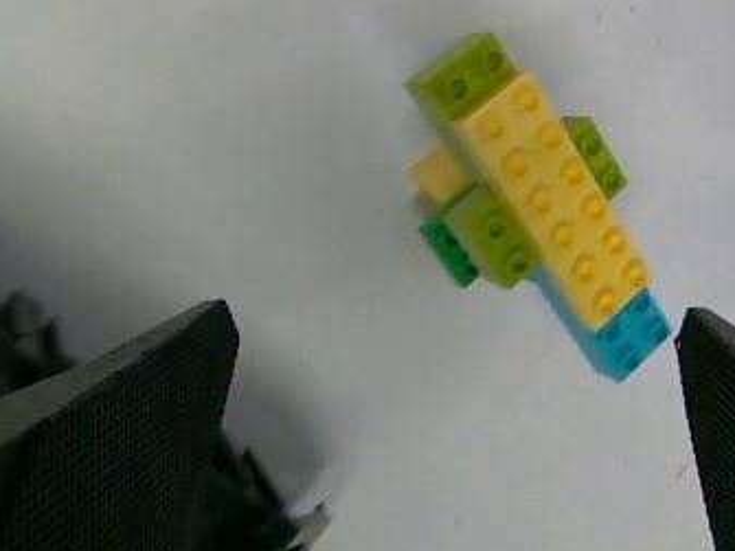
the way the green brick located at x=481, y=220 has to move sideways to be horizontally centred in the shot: left.
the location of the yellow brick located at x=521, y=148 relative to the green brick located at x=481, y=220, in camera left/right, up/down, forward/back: 0.5 inches right, 1.0 inches up and 0.5 inches back
